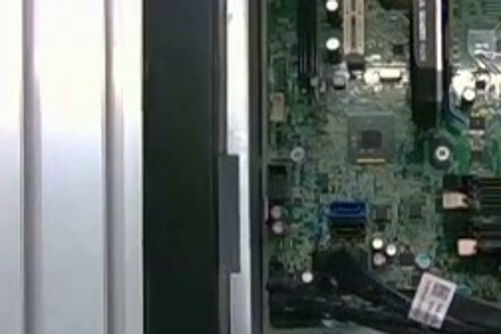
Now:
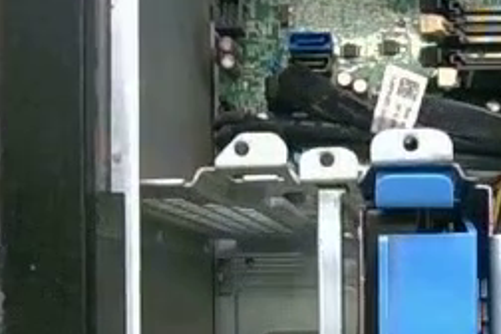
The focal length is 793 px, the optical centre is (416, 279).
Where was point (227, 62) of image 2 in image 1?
[277, 228]
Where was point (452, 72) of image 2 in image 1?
[470, 243]
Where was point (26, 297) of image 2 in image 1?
out of view
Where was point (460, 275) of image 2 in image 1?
out of view
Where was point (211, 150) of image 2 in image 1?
[264, 305]
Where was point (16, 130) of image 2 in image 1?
out of view
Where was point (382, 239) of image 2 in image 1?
out of view
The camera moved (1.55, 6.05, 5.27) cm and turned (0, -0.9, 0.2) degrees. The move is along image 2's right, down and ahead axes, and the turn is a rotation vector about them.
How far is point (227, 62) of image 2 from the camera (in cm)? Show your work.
In image 1: (277, 228)
Lens distortion: small
Corrected for the turn = (277, 228) rotated by (0, 0.9, -0.2) degrees = (290, 229)
Parallax in y = 229 − 62 = 167 px
Pixels from centre = 229 − 279 = -50 px
Depth = (focal length × move down − pixels from centre × move ahead) / parallax = (793 × 6.05 − (-50) × 5.27) / 167 = (4797.65 − (-263.5)) / 167 = 5061.15 / 167 = 30.3 cm
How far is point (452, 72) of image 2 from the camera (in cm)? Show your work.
In image 1: (470, 243)
Lens distortion: small
Corrected for the turn = (470, 243) rotated by (0, 0.9, -0.2) degrees = (482, 243)
Parallax in y = 243 − 72 = 171 px
Pixels from centre = 243 − 279 = -36 px
Depth = (focal length × move down − pixels from centre × move ahead) / parallax = (793 × 6.05 − (-36) × 5.27) / 171 = (4797.65 − (-189.72)) / 171 = 4987.37 / 171 = 29.2 cm
